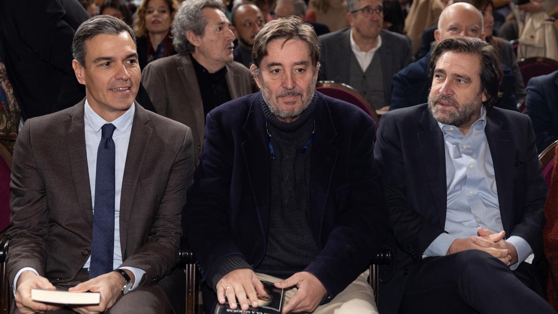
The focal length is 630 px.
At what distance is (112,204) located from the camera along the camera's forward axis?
251 cm

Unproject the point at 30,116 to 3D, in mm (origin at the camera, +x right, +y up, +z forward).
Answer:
(-1263, 206, 3221)

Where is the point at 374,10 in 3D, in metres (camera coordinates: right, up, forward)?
(0.81, 1.26, 5.41)

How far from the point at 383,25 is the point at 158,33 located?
8.11ft

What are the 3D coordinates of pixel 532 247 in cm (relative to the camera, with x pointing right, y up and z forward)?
(109, -39, 274)

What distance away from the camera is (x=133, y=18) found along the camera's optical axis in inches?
306

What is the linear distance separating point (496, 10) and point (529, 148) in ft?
18.6

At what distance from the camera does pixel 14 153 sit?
2.57m

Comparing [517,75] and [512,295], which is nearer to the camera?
[512,295]

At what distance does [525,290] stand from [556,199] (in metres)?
0.66

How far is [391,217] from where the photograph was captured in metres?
2.79

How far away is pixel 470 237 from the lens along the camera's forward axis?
2.65 m

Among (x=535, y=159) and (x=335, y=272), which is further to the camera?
(x=535, y=159)

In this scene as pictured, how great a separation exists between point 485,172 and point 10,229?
2064 mm

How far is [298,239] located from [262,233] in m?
0.16

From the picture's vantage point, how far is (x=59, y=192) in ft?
8.27

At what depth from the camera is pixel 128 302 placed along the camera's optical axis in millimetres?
2322

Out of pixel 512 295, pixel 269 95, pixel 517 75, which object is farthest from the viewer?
pixel 517 75

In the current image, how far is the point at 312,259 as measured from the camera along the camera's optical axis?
261 cm

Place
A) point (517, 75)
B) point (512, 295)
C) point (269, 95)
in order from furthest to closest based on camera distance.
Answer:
1. point (517, 75)
2. point (269, 95)
3. point (512, 295)

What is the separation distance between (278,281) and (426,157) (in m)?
0.89

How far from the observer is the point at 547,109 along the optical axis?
3.92m

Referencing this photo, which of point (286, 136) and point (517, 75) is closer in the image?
point (286, 136)
